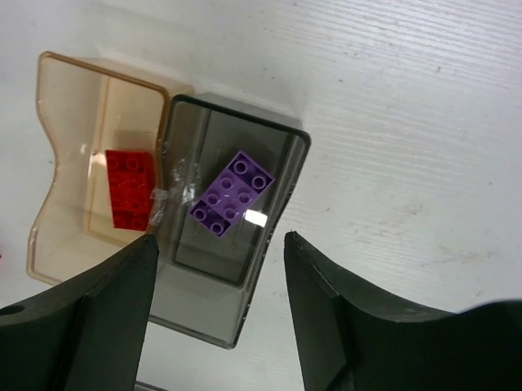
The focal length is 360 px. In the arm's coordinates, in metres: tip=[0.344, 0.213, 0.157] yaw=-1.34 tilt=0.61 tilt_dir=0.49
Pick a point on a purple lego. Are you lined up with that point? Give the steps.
Purple lego: at (244, 180)
Where the gripper would land if lowered vertically: (252, 179)
Error right in the picture ≈ -0.006 m
Error up in the picture ≈ -0.001 m
Picture right, in the arm's axes = (cos(yaw), sin(yaw)) = (cos(-1.34), sin(-1.34)) = (0.229, -0.973)
Picture up, in the arm's axes = (-sin(yaw), cos(yaw)) = (0.973, 0.229)
Move = error right × picture right + error up × picture up = -0.006 × (0.229, -0.973) + (-0.001) × (0.973, 0.229) = (-0.002, 0.006) m
Goal = tip + move = (0.344, 0.213) + (-0.002, 0.006) = (0.342, 0.219) m
Distance to move = √((-0.002)² + 0.006²) = 0.006 m
Lined up (within 0.02 m)? 0.006 < 0.02, so yes
